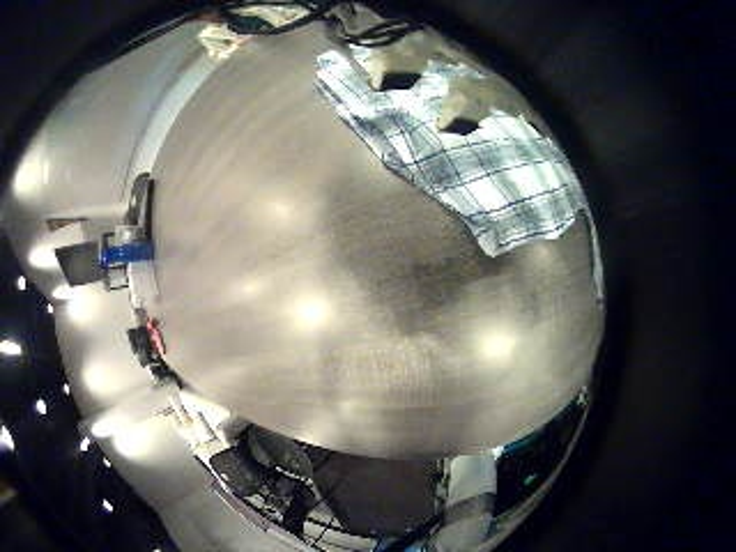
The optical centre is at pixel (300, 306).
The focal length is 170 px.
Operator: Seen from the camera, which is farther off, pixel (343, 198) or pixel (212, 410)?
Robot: pixel (212, 410)
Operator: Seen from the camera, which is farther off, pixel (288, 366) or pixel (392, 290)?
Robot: pixel (288, 366)
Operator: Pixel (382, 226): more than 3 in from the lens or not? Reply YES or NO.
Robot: YES
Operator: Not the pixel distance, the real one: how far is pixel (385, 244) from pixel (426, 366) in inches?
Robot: 4.8 in
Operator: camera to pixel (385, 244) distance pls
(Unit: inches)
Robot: 5.5 in
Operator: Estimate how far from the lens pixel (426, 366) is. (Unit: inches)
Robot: 5.4 in
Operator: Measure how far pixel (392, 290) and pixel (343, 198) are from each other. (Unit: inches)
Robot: 4.0 in
